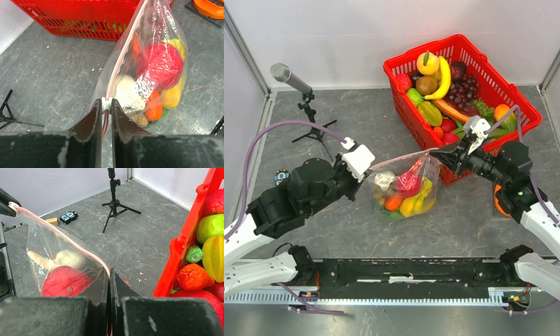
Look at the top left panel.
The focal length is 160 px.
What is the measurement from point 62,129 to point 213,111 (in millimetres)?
399

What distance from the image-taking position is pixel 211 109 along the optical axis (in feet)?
1.281

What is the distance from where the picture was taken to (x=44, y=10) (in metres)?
0.412

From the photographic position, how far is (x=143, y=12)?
192mm

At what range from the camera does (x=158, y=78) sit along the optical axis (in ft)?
0.721

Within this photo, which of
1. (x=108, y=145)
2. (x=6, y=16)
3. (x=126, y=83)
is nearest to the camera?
(x=108, y=145)

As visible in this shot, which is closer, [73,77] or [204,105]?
[204,105]

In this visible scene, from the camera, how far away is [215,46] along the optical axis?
0.440 metres

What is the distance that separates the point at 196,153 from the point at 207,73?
456 mm

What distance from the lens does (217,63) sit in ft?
1.390

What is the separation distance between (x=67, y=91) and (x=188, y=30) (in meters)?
0.406

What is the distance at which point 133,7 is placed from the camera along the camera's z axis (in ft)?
1.080

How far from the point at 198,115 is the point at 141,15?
31.5cm

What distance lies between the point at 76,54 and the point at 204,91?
392 millimetres

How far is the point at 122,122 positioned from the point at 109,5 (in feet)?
1.021

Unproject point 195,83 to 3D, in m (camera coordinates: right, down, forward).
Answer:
(0.218, 0.000, 0.418)

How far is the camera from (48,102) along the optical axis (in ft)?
1.597

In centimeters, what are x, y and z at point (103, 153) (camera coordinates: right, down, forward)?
(-0.4, 3.6, 8.2)

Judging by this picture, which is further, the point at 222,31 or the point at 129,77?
the point at 222,31

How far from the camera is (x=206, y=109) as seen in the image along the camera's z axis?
393mm

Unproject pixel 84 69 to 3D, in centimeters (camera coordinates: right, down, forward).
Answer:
(-8.9, -4.5, 50.0)

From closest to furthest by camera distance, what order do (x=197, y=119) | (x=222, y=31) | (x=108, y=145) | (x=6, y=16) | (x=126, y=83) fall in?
(x=108, y=145) → (x=126, y=83) → (x=197, y=119) → (x=222, y=31) → (x=6, y=16)

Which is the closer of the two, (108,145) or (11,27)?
(108,145)
